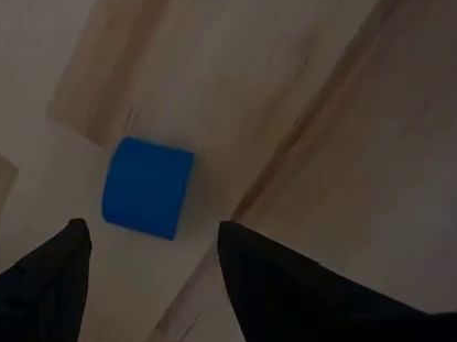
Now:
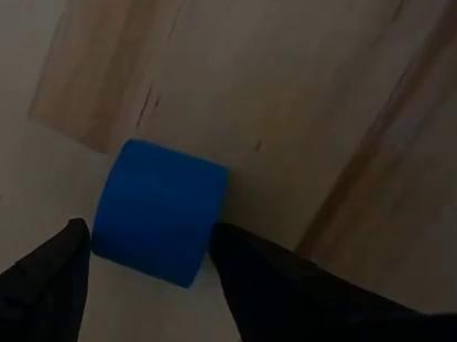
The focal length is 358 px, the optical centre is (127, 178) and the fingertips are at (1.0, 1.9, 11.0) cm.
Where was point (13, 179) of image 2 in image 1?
[32, 158]
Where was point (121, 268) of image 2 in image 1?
[122, 229]
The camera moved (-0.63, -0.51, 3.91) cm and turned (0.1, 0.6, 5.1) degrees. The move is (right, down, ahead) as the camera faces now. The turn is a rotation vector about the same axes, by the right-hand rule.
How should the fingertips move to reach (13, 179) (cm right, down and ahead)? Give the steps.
In image 1: (32, 158)
Lens distortion: small
With the camera's turn undone = (32, 158) rotated by (-0.1, -0.6, -5.1) degrees = (27, 167)
Parallax in x = 27 - 13 = 14 px
Pixels from centre = 27 - 127 = -100 px
Depth = (focal length · move right - pixels from centre · move ahead) / parallax = (358 · (-0.63) - (-100) · 3.91) / 14 = (-225.54 - (-391)) / 14 = 165.46 / 14 = 11.8 cm
Right of the camera = (x - centre x) · depth / focal length = (13 - 127) · 11.8 / 358 = -3.8 cm
Down from the camera = (y - centre y) · depth / focal length = (179 - 178) · 11.8 / 358 = 0.0 cm
From the fingertips = (right, down, depth) - fingertips = (-3.8, 0.0, 11.8) - (1.0, 1.9, 11.0) = (-4.8, -1.9, 0.8) cm
Between the fingers? maybe
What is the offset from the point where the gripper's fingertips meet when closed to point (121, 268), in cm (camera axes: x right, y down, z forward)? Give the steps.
In image 1: (122, 229)
Lens distortion: small
With the camera's turn undone = (122, 229) rotated by (-0.1, -0.6, -5.1) degrees = (123, 230)
Parallax in y = 230 - 268 = -38 px
Pixels from centre = 230 - 178 = 52 px
Depth = (focal length · move down - pixels from centre · move ahead) / parallax = (358 · (-0.51) - 52 · 3.91) / (-38) = (-182.58 - 203.32) / (-38) = -385.9 / (-38) = 10.2 cm
Right of the camera = (x - centre x) · depth / focal length = (121 - 127) · 10.2 / 358 = -0.2 cm
Down from the camera = (y - centre y) · depth / focal length = (268 - 178) · 10.2 / 358 = 2.6 cm
From the fingertips = (right, down, depth) - fingertips = (-0.2, 2.6, 10.2) - (1.0, 1.9, 11.0) = (-1.2, 0.7, -0.8) cm
Between the fingers? yes
